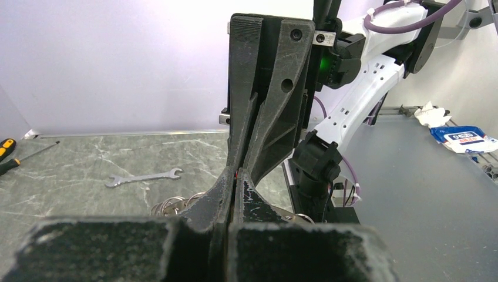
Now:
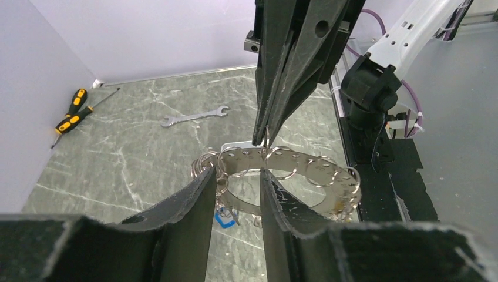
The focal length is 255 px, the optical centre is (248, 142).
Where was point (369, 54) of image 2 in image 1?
[315, 131]
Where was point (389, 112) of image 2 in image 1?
[333, 182]
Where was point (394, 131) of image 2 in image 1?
[335, 199]
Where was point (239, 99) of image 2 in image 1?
[194, 162]
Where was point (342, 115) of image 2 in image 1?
[291, 183]
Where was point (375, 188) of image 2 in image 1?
hidden
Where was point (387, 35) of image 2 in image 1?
[329, 117]
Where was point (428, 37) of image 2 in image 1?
[360, 122]
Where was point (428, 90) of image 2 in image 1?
[362, 164]
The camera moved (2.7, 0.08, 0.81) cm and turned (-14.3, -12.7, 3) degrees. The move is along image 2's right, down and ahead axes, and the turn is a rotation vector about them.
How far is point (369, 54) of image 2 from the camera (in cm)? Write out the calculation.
Match in image 1: (315, 131)
Lens distortion: small
Corrected for the turn = (315, 131) rotated by (14.3, 12.7, -3) degrees = (383, 55)
Disparity in x = 383 - 369 = 14 px
Pixels from centre = 383 - 248 = 135 px
Depth = (focal length × move right - pixels from centre × move ahead) / disparity = (255 × 2.7 - 135 × 0.81) / 14 = (688.5 - 109.35) / 14 = 579.15 / 14 = 41.4 cm
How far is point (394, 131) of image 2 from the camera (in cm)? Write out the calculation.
Match in image 1: (335, 199)
Lens distortion: small
Corrected for the turn = (335, 199) rotated by (14.3, 12.7, -3) degrees = (403, 130)
Disparity in x = 403 - 394 = 9 px, too small to triangulate
Estimated depth ≈ 50.7 cm
